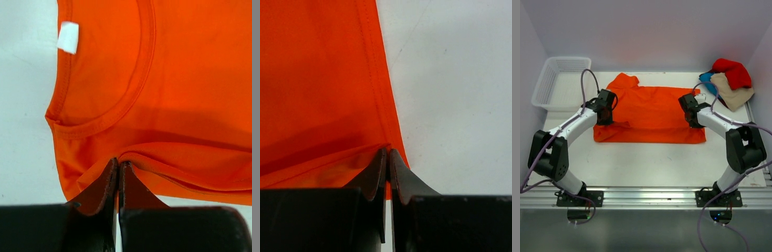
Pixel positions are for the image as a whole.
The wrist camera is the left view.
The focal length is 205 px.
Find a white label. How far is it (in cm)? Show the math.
Pixel: (68, 36)
Edge pixels: (66, 51), (71, 22)
Apparent span = √((71 - 66)² + (51 - 22)²) = 29 px
True span ≈ 2.6 cm
Distance = focal length · true span / apparent span = 205 · 2.6 / 29 = 18.4 cm
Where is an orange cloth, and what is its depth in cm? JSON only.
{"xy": [181, 162], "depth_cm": 19.0}
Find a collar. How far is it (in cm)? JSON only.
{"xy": [118, 105], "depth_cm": 19.8}
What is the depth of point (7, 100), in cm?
21.2
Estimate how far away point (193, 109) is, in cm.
19.7
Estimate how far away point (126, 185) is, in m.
0.094
